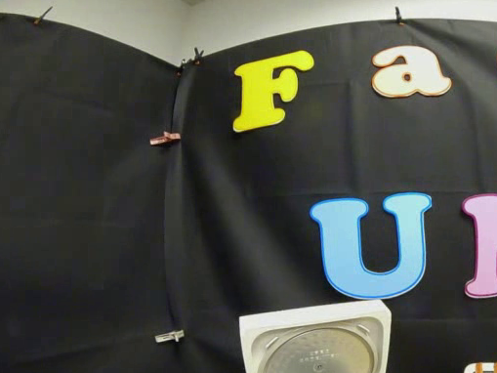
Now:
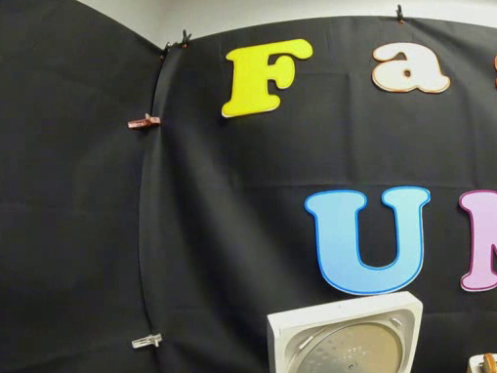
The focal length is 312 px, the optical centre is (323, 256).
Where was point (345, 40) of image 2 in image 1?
[345, 48]
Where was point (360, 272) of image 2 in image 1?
[364, 278]
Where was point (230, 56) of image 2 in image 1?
[238, 71]
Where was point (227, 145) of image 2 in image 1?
[239, 157]
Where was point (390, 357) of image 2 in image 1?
[360, 361]
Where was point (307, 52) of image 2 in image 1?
[308, 63]
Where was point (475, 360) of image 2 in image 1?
[468, 369]
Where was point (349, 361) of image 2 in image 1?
[316, 362]
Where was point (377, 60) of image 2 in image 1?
[377, 66]
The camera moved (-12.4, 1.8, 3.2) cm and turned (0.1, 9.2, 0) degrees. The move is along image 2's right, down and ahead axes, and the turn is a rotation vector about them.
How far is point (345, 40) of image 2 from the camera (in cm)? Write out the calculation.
Match in image 1: (345, 48)
Lens distortion: too large to triangulate
Estimated depth ~ 77.7 cm
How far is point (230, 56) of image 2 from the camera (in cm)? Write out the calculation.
Match in image 1: (238, 71)
Lens distortion: too large to triangulate
Estimated depth ~ 81.0 cm
